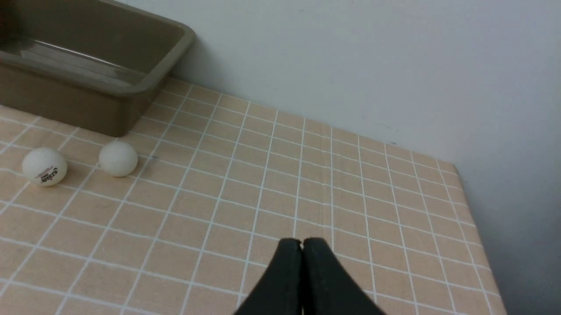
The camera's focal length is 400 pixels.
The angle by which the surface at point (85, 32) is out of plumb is 3 deg.
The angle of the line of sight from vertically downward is 53 deg.
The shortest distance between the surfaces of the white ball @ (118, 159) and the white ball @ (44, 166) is 33 millimetres.
